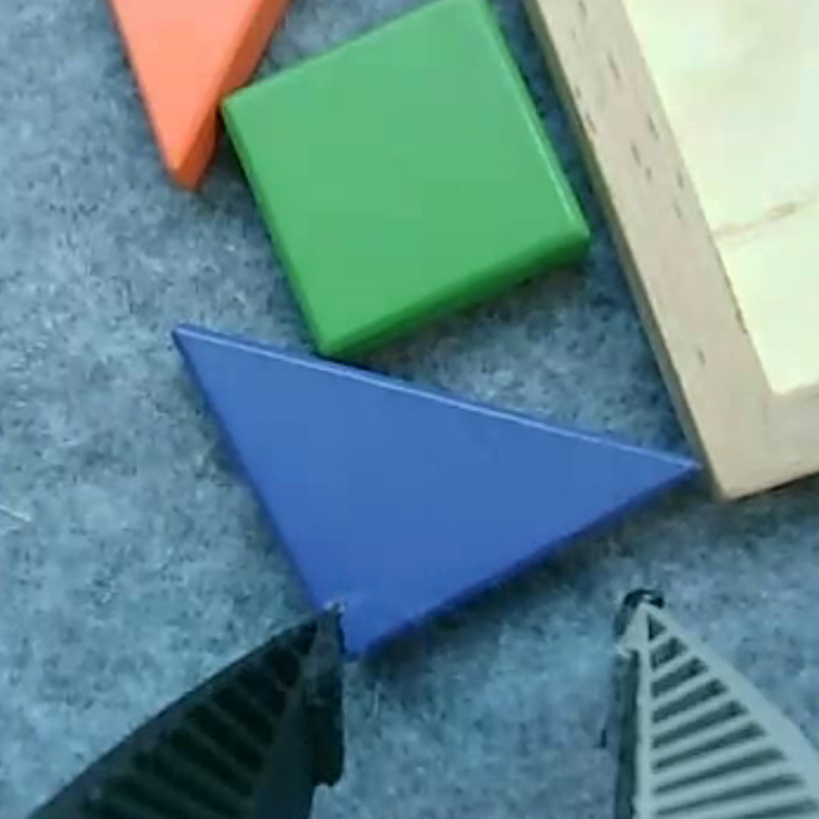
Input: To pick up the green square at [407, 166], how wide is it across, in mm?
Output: 35 mm
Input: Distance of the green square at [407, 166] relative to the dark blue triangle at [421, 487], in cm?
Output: 3.8 cm
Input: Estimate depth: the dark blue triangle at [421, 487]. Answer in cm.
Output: 12.3 cm
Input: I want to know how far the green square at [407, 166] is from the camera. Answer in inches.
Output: 5.0 in
